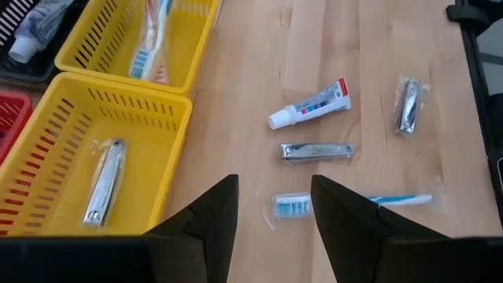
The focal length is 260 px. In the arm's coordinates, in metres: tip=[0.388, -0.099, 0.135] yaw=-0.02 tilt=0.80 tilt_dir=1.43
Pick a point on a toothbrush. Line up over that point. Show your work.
Toothbrush: at (401, 200)
Going straight down, the gripper lands at: (247, 229)
Offset right in the image ≈ 0.151 m
Offset up in the image ≈ 0.027 m
Image right, in the arm's axes = (cos(yaw), sin(yaw)) = (cos(-0.02), sin(-0.02)) = (1.000, -0.020)
Image up, in the arm's axes = (-sin(yaw), cos(yaw)) = (0.020, 1.000)
Move = offset right × image right + offset up × image up = 0.151 × (1.000, -0.020) + 0.027 × (0.020, 1.000) = (0.152, 0.024) m
Goal = tip + move = (0.388, -0.099) + (0.152, 0.024) = (0.540, -0.075) m
Length of the move = √(0.152² + 0.024²) = 0.154 m
Lined up to begin with (within 0.02 m)? 0.154 ≥ 0.02, so no
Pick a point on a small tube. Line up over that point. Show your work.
Small tube: at (310, 103)
Going straight down, the gripper lands at: (247, 229)
Offset right in the image ≈ 0.063 m
Offset up in the image ≈ 0.121 m
Image right, in the arm's axes = (cos(yaw), sin(yaw)) = (cos(-0.02), sin(-0.02)) = (1.000, -0.020)
Image up, in the arm's axes = (-sin(yaw), cos(yaw)) = (0.020, 1.000)
Move = offset right × image right + offset up × image up = 0.063 × (1.000, -0.020) + 0.121 × (0.020, 1.000) = (0.065, 0.120) m
Goal = tip + move = (0.388, -0.099) + (0.065, 0.120) = (0.453, 0.021) m
Length of the move = √(0.065² + 0.120²) = 0.136 m
Lined up to begin with (within 0.02 m)? 0.136 ≥ 0.02, so no
